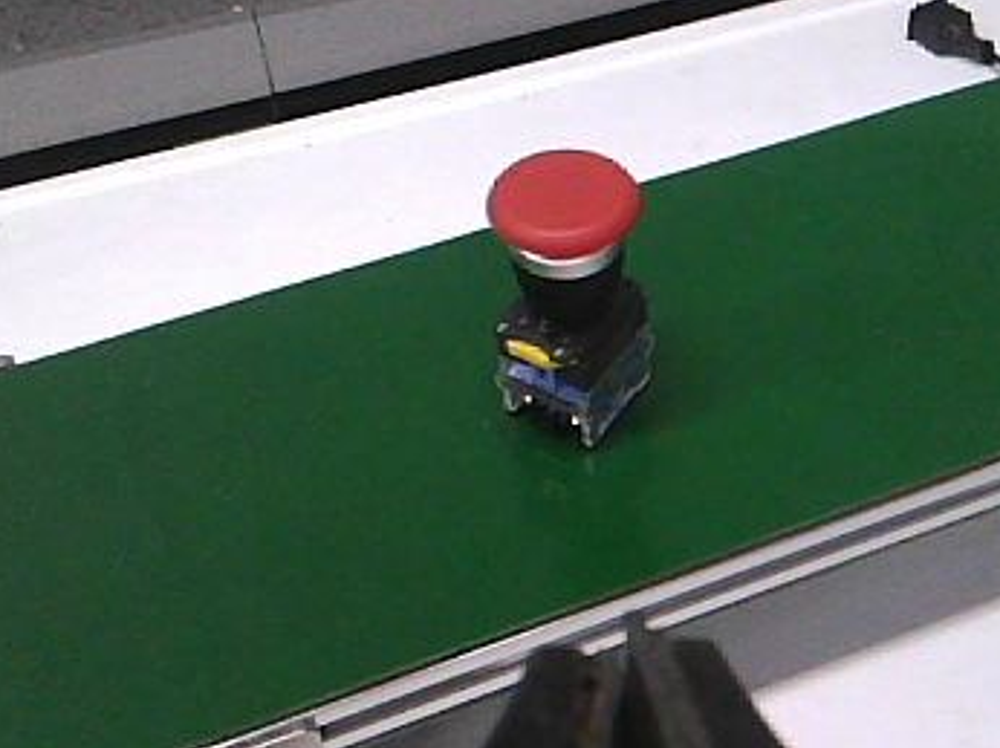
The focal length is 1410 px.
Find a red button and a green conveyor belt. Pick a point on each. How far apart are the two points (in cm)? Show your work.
Red button: at (559, 203), depth ≈ 33.2 cm
Green conveyor belt: at (65, 570), depth ≈ 36.9 cm
Difference across the image ≈ 15.8 cm
Depth difference = 36.9 - 33.2 = 3.7 cm
Distance = √(difference across the image² + depth difference²) = √(15.8² + 3.7²) = 16.2 cm
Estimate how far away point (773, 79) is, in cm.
61.7
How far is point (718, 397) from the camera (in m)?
0.399
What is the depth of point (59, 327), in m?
0.529
